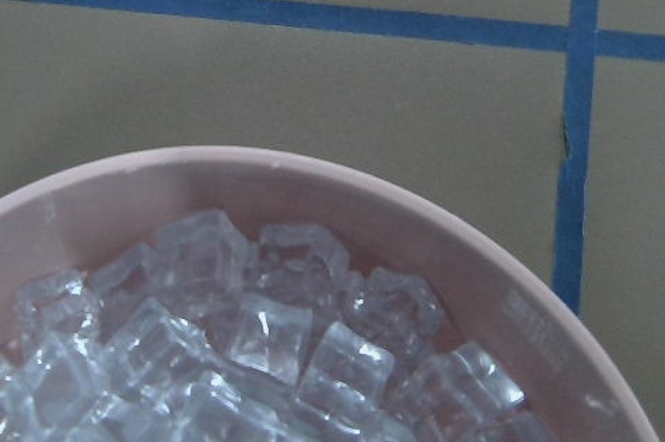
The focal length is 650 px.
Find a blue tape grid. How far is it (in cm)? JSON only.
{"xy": [581, 41], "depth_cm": 23.9}
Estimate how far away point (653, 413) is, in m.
0.222
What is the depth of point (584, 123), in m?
0.236
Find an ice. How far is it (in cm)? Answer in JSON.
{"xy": [269, 334], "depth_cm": 18.1}
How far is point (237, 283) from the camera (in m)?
0.188
